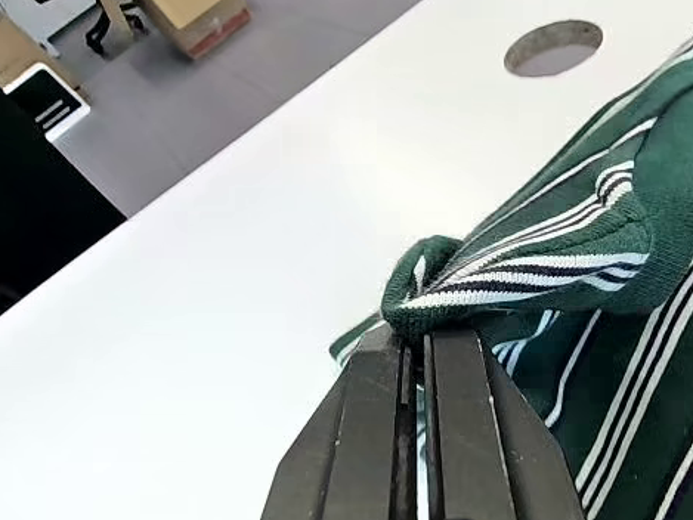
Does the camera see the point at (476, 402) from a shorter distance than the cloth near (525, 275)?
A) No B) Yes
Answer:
B
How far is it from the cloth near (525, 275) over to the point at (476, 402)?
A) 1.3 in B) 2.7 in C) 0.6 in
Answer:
A
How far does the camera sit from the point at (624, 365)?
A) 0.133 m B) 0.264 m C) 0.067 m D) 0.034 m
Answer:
A
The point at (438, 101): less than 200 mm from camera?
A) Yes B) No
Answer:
B
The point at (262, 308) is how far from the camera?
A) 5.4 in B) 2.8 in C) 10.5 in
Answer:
C
